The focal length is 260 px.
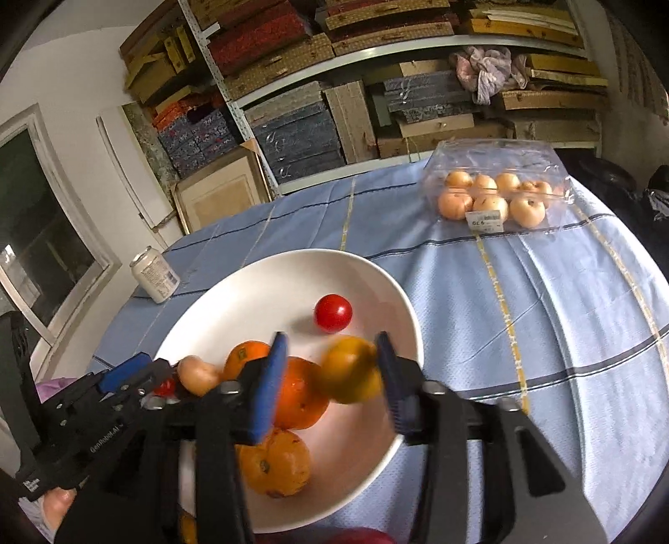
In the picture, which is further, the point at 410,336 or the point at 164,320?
the point at 164,320

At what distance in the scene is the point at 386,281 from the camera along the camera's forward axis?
192 mm

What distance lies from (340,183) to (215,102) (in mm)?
1263

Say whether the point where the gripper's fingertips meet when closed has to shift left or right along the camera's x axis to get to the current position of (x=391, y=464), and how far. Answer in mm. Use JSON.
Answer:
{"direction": "right", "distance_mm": 36}

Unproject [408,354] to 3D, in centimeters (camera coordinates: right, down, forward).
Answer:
(4.7, 4.8, 14.5)

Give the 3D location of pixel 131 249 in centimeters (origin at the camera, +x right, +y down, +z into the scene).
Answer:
(-110.8, -14.4, 111.0)

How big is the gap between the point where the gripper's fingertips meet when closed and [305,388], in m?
0.03

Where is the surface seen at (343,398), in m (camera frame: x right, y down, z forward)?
(0.007, 0.062, 0.119)

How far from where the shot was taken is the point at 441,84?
80.1cm

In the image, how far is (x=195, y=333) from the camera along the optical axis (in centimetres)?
25.2

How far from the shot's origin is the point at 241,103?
1.00 meters

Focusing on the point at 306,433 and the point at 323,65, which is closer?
the point at 306,433

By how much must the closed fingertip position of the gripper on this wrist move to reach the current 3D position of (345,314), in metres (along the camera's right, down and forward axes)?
(0.010, -0.007, 0.069)

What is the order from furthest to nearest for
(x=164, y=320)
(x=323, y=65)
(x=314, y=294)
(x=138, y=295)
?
(x=323, y=65) → (x=138, y=295) → (x=164, y=320) → (x=314, y=294)

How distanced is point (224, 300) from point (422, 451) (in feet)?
0.80

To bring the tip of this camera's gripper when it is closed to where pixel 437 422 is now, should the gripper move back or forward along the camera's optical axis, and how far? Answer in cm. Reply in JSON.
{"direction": "back", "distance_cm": 7.3}

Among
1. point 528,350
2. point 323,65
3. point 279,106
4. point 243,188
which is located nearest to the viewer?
point 528,350

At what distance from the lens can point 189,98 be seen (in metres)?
1.13

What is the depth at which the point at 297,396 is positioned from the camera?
0.13 metres

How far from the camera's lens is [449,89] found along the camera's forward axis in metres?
0.81

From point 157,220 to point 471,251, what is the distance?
1.60 metres

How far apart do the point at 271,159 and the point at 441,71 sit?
0.94 m

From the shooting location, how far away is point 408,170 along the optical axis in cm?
39.9

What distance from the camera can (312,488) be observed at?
112 millimetres

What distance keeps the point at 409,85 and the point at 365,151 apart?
15.65 inches

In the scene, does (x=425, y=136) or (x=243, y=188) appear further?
(x=243, y=188)

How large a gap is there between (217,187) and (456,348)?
1.35m
